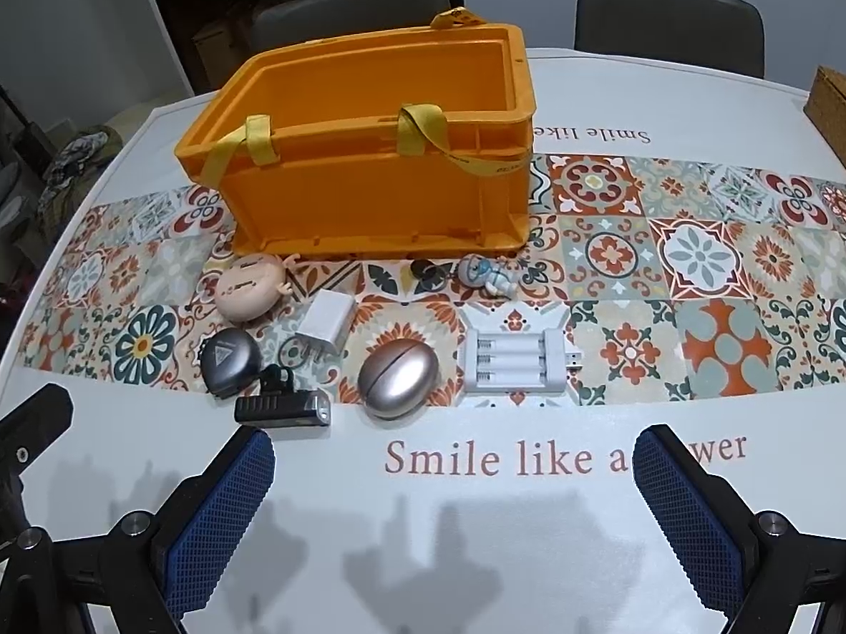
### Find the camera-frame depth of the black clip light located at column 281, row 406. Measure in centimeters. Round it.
30 cm.

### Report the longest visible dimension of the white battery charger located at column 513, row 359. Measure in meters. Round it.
0.09 m.

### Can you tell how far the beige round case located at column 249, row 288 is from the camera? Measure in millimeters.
349 mm.

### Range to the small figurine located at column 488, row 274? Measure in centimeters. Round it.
36 cm.

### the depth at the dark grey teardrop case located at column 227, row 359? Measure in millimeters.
325 mm.

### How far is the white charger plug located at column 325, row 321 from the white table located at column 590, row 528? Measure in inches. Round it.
10 in.

